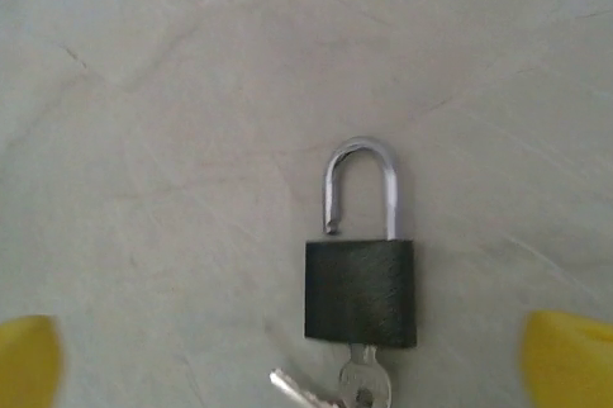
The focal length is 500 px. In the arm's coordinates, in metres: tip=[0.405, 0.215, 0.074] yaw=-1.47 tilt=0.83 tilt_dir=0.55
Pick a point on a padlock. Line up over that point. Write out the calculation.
Padlock: pixel (360, 290)
Going straight down, the gripper lands at: (366, 323)
Offset right in the picture: about -0.002 m
Offset up in the picture: about 0.009 m
Picture right, in the arm's axes = (cos(yaw), sin(yaw)) = (cos(-1.47), sin(-1.47)) = (0.101, -0.995)
Picture up, in the arm's axes = (-sin(yaw), cos(yaw)) = (0.995, 0.101)
Move = offset right * picture right + offset up * picture up = -0.002 * (0.101, -0.995) + 0.009 * (0.995, 0.101) = (0.009, 0.003) m
New position = tip + move = (0.405, 0.215) + (0.009, 0.003) = (0.414, 0.218) m
Distance to move = sqrt(0.009^2 + 0.003^2) = 0.009 m
Already lined up (within 0.02 m)? 0.009 < 0.02, so yes
